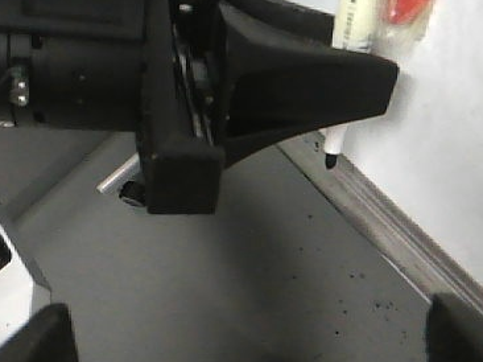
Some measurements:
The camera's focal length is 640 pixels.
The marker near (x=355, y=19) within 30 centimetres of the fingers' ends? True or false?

true

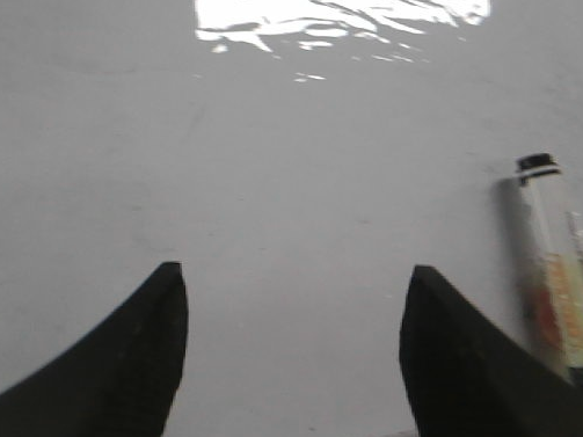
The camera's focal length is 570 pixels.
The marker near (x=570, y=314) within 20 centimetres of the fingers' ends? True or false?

true

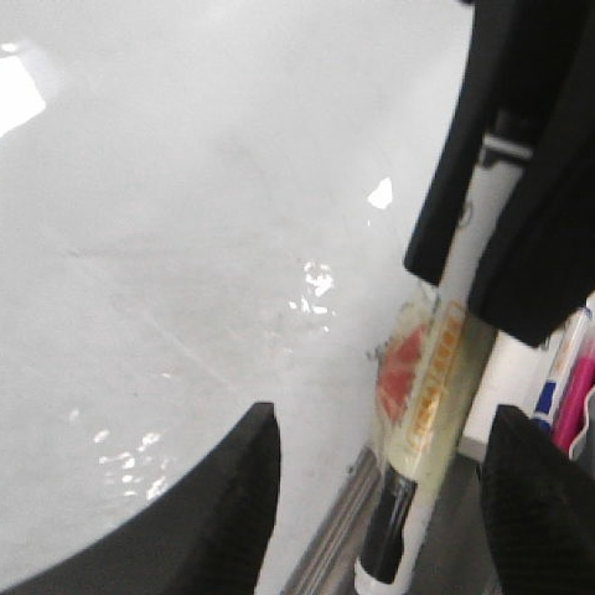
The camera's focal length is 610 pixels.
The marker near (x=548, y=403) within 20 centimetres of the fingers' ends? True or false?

false

